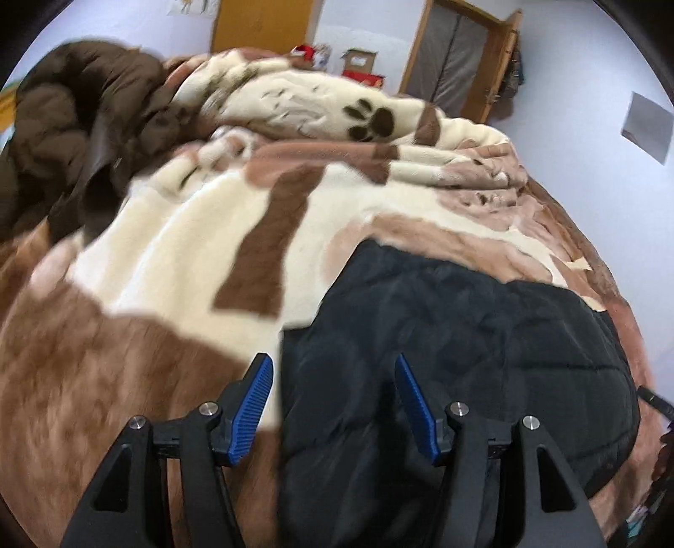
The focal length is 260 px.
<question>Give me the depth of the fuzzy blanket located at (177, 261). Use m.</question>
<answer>0.244</answer>
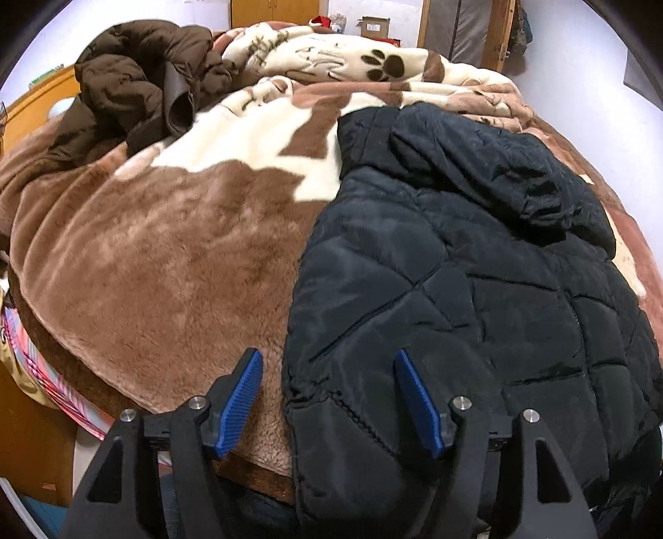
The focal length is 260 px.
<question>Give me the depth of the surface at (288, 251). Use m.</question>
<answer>0.205</answer>
